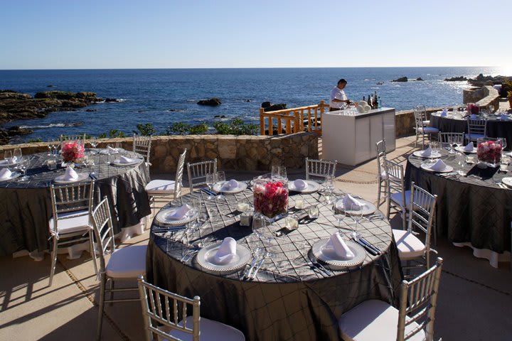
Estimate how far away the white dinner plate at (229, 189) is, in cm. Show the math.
Edges: (212, 187), (247, 187)
Real size ~ 32.4 cm
Size in the image = 247 - 212 = 35 px
Focal length ~ 390 px
Distance from the camera = focal length * real size / size in the image = 390 * 32.4 / 35 = 361.0 cm
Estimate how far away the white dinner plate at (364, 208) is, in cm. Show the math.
Edges: (333, 207), (376, 207)
Real size ~ 34.1 cm
Size in the image = 376 - 333 = 43 px
Distance from the camera = focal length * real size / size in the image = 390 * 34.1 / 43 = 309.3 cm
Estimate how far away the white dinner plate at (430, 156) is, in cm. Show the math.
Edges: (412, 153), (441, 155)
Real size ~ 36.8 cm
Size in the image = sqrt((441 - 412)**2 + (155 - 153)**2) = 29 px
Distance from the camera = focal length * real size / size in the image = 390 * 36.8 / 29 = 494.9 cm
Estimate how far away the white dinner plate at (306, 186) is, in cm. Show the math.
Edges: (288, 184), (320, 188)
Real size ~ 30.0 cm
Size in the image = sqrt((320 - 288)**2 + (188 - 184)**2) = 32 px
Distance from the camera = focal length * real size / size in the image = 390 * 30.0 / 32 = 365.6 cm
